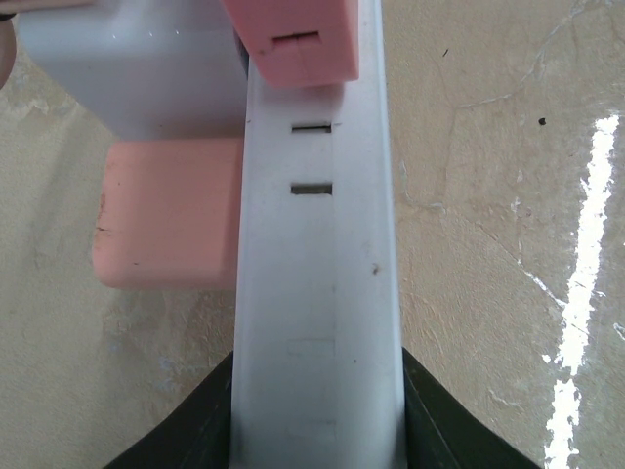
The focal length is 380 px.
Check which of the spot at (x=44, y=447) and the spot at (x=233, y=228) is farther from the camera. The spot at (x=44, y=447)
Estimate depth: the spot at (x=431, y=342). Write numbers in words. One hundred forty-five millimetres
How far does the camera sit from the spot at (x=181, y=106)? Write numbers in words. One hundred five millimetres
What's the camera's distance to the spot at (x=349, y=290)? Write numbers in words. Seventy millimetres
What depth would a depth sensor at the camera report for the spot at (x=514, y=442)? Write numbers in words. One hundred thirty-two millimetres
